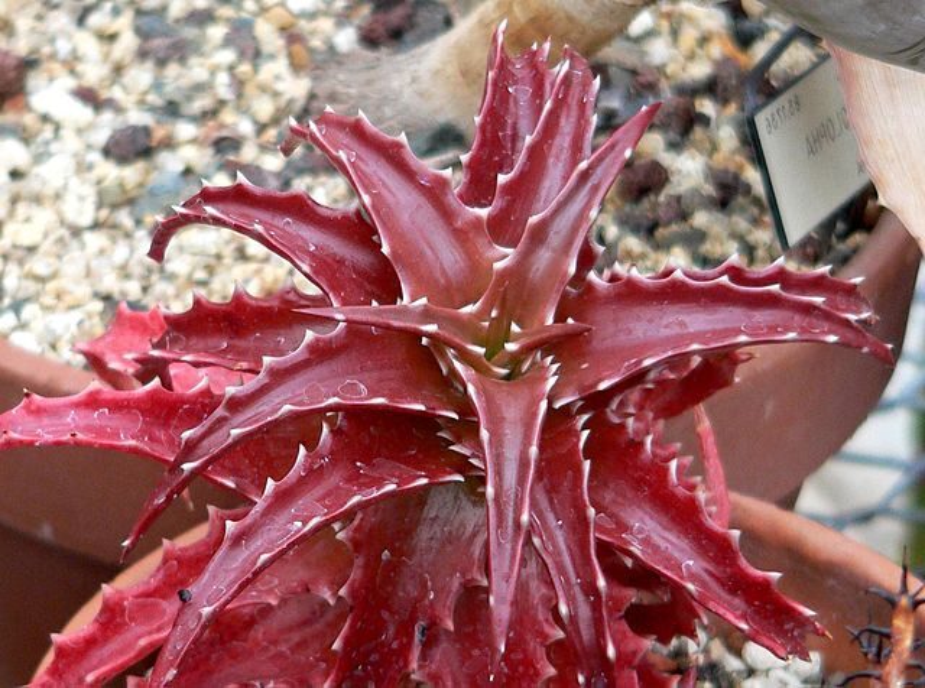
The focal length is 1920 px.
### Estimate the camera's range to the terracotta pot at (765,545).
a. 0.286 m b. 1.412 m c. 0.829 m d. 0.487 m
d.

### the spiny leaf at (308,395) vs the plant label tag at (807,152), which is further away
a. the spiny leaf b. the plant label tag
b.

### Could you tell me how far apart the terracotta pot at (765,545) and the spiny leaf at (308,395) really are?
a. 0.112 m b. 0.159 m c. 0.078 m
b.

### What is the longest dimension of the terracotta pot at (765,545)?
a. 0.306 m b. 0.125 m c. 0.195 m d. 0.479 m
c.

